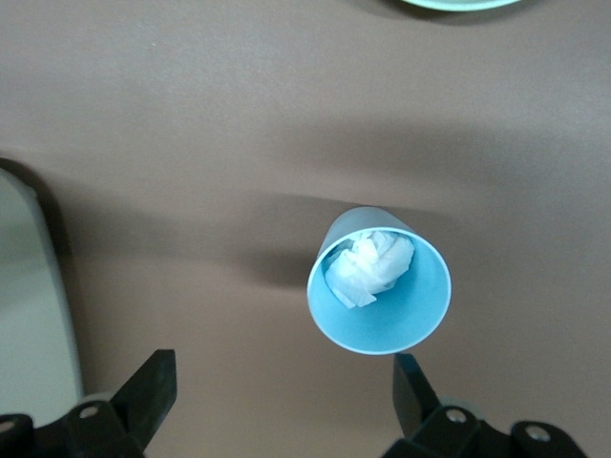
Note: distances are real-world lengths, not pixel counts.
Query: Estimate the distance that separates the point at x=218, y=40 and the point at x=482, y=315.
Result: 27.9 cm
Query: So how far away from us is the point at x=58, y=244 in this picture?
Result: 28.8 cm
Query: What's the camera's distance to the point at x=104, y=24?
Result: 23.6 cm
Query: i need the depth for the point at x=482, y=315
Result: 29.3 cm
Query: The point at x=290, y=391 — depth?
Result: 32.6 cm
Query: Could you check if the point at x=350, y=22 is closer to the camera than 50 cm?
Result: yes
